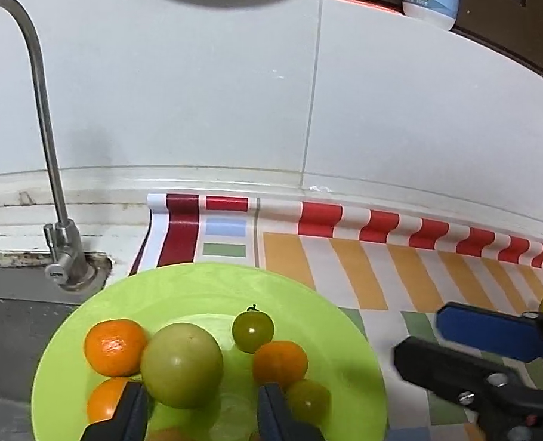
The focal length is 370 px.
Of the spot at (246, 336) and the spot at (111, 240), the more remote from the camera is the spot at (111, 240).
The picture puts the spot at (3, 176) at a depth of 34.2 centimetres.
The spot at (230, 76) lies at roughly 32.6 centimetres from the camera.
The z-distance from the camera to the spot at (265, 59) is 32.1 centimetres.
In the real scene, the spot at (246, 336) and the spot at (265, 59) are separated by 24.5 centimetres, point to point.
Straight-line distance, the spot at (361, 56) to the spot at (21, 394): 40.8 centimetres.
